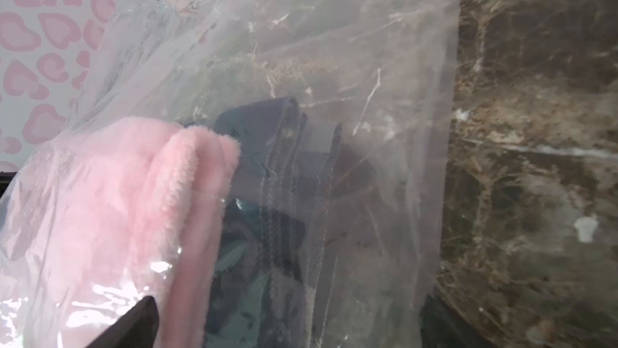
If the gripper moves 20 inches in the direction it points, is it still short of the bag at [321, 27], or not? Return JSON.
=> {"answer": false}
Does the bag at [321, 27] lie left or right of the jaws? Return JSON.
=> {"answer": "right"}
